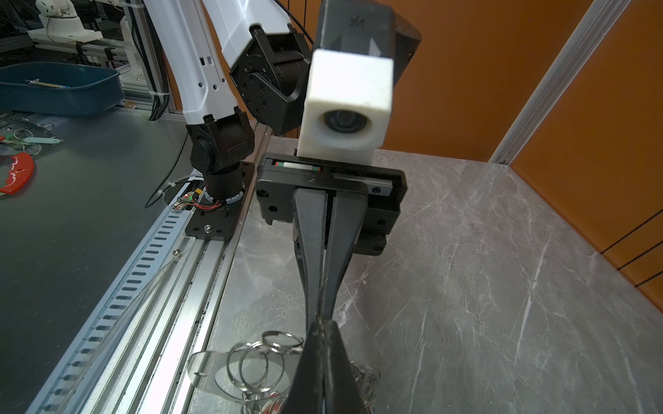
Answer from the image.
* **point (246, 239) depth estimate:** 375 millimeters
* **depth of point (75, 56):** 867 millimeters
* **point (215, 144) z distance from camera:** 322 millimeters
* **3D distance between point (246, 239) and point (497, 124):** 773 millimeters
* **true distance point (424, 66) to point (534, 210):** 424 millimeters
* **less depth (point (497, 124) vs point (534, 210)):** point (534, 210)
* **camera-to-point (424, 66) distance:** 598 millimeters
